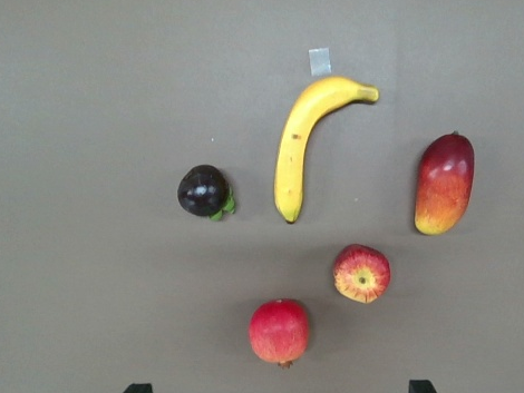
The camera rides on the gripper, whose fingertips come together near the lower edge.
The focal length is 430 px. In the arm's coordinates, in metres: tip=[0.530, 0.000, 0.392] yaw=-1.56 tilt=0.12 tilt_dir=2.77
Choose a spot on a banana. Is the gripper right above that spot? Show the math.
Banana: pixel (331, 92)
Where the gripper would land: (317, 215)
Offset right in the picture ≈ 0.020 m
Offset up in the picture ≈ 0.149 m
Picture right, in the arm's axes = (cos(yaw), sin(yaw)) = (cos(-1.56), sin(-1.56)) = (0.011, -1.000)
Picture up, in the arm's axes = (-sin(yaw), cos(yaw)) = (1.000, 0.011)
Move = offset right × picture right + offset up × picture up = 0.020 × (0.011, -1.000) + 0.149 × (1.000, 0.011) = (0.149, -0.018) m
New position = tip + move = (0.530, 0.000) + (0.149, -0.018) = (0.679, -0.018) m
Length of the move = √(0.149² + (-0.018)²) = 0.150 m
Lined up (within 0.02 m)? 0.150 ≥ 0.02, so no
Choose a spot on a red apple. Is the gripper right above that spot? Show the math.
Red apple: pixel (360, 268)
Where the gripper would land: (317, 215)
Offset right in the picture ≈ 0.051 m
Offset up in the picture ≈ -0.053 m
Picture right, in the arm's axes = (cos(yaw), sin(yaw)) = (cos(-1.56), sin(-1.56)) = (0.011, -1.000)
Picture up, in the arm's axes = (-sin(yaw), cos(yaw)) = (1.000, 0.011)
Move = offset right × picture right + offset up × picture up = 0.051 × (0.011, -1.000) + (-0.053) × (1.000, 0.011) = (-0.052, -0.052) m
New position = tip + move = (0.530, 0.000) + (-0.052, -0.052) = (0.478, -0.052) m
Length of the move = √((-0.052)² + (-0.052)²) = 0.074 m
Lined up (within 0.02 m)? 0.074 ≥ 0.02, so no
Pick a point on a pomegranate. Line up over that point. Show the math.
Pomegranate: pixel (279, 330)
Where the gripper would land: (317, 215)
Offset right in the picture ≈ -0.045 m
Offset up in the picture ≈ -0.129 m
Picture right, in the arm's axes = (cos(yaw), sin(yaw)) = (cos(-1.56), sin(-1.56)) = (0.011, -1.000)
Picture up, in the arm's axes = (-sin(yaw), cos(yaw)) = (1.000, 0.011)
Move = offset right × picture right + offset up × picture up = -0.045 × (0.011, -1.000) + (-0.129) × (1.000, 0.011) = (-0.129, 0.044) m
New position = tip + move = (0.530, 0.000) + (-0.129, 0.044) = (0.401, 0.044) m
Length of the move = √((-0.129)² + 0.044²) = 0.136 m
Lined up to begin with (within 0.02 m)? 0.136 ≥ 0.02, so no
